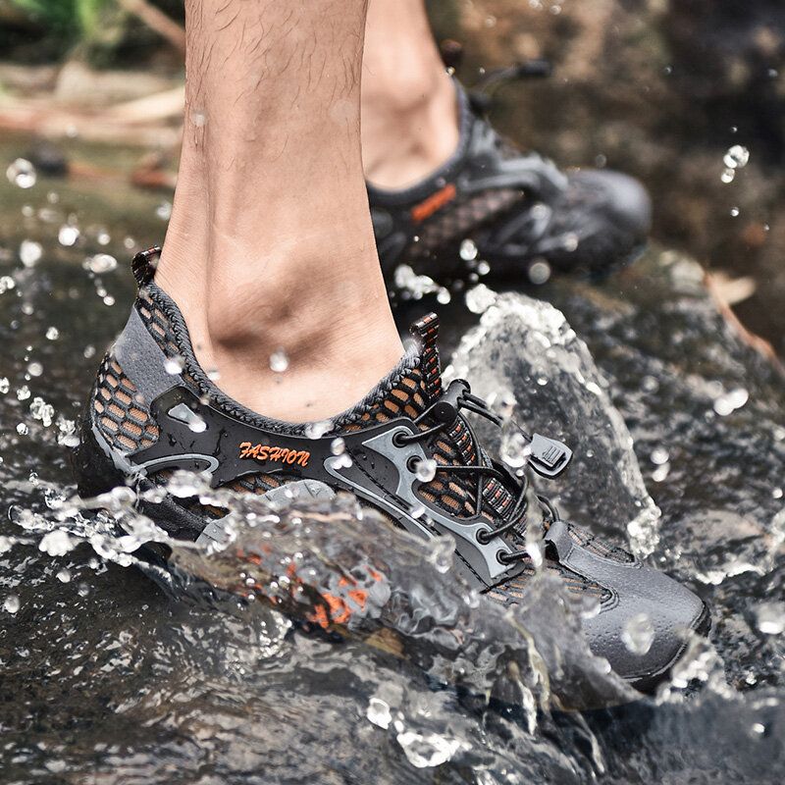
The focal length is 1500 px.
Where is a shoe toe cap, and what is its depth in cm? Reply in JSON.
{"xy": [633, 611], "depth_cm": 63.7}
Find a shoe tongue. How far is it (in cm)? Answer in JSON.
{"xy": [452, 441], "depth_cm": 66.2}
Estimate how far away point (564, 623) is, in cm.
61.2
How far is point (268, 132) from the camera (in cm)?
61.9
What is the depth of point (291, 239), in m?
0.635
